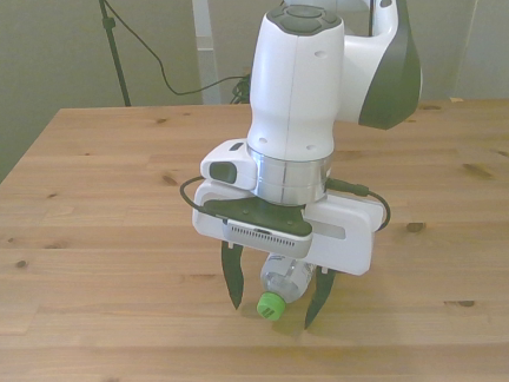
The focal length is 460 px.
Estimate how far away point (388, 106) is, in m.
0.476
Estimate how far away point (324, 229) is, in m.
0.471
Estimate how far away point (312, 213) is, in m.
0.467
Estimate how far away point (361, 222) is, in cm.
45.2
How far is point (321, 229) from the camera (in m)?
0.473
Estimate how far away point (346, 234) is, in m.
0.462
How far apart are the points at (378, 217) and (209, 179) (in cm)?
17.8
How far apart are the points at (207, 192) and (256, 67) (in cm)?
15.4
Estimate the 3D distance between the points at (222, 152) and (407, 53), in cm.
21.7
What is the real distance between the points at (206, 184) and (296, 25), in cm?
19.4
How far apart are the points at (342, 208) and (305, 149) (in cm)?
7.5
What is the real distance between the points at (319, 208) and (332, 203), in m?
0.014
